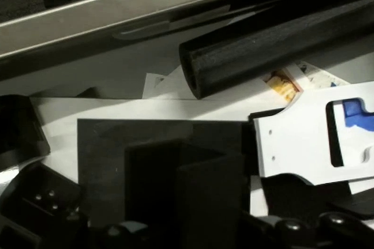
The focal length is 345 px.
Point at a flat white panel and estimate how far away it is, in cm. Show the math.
Position in the image: (291, 146)
Edges: (338, 85), (350, 182)
Span in the image = √((350 - 338)² + (182 - 85)²) = 98 px
Actual span ≈ 7.2 cm
Depth = focal length · actual span / span in the image = 345 · 7.2 / 98 = 25.3 cm
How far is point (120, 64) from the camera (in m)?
0.259
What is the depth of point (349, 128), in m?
0.260
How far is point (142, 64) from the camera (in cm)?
25.9
